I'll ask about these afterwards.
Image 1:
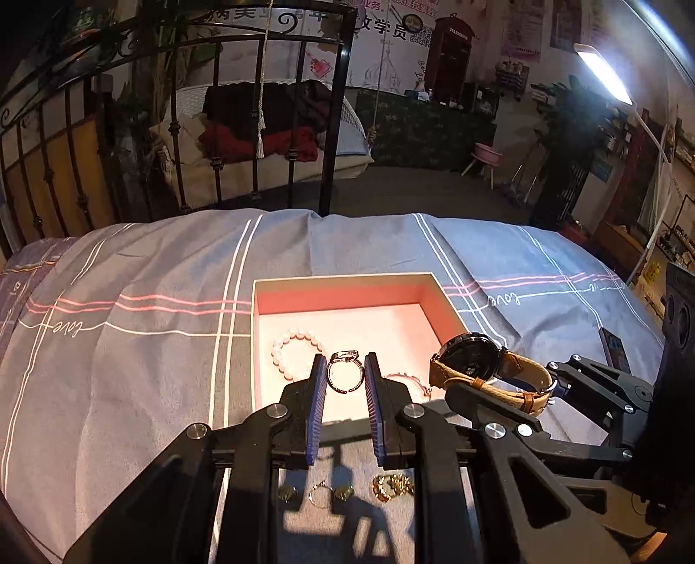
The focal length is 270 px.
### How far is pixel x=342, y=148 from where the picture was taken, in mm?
1241

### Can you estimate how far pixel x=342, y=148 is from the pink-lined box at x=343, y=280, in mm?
1213

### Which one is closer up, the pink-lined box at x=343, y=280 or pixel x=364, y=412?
pixel x=364, y=412

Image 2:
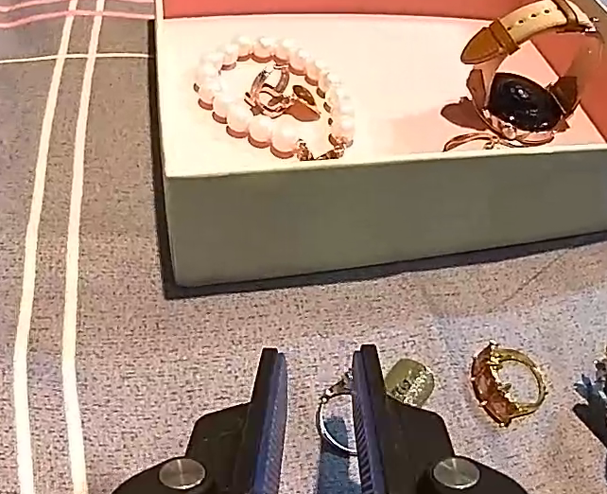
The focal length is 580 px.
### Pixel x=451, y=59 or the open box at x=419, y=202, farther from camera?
pixel x=451, y=59

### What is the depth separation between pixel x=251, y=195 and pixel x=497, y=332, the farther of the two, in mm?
30

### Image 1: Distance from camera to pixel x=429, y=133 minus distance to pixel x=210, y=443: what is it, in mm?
2136

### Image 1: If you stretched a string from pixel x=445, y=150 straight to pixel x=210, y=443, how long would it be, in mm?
2977

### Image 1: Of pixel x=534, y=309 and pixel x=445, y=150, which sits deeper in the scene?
pixel x=445, y=150

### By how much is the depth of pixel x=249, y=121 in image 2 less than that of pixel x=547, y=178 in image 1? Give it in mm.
1665

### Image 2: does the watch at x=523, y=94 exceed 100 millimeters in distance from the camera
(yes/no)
Yes

